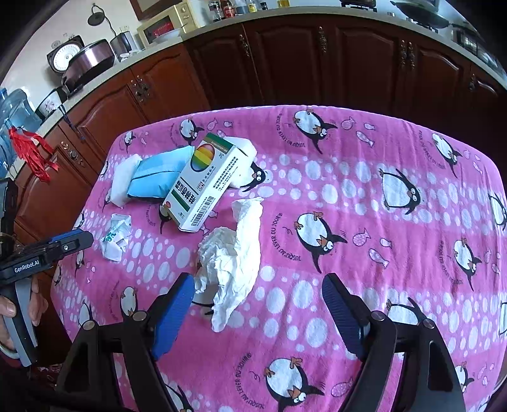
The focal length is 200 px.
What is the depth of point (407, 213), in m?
0.167
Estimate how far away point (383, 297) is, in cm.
13.8
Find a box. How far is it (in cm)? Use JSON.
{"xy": [203, 181], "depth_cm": 19.4}
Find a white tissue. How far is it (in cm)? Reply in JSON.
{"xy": [229, 255], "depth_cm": 16.2}
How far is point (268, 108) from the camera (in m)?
0.238
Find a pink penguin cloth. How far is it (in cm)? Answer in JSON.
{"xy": [388, 203], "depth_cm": 17.9}
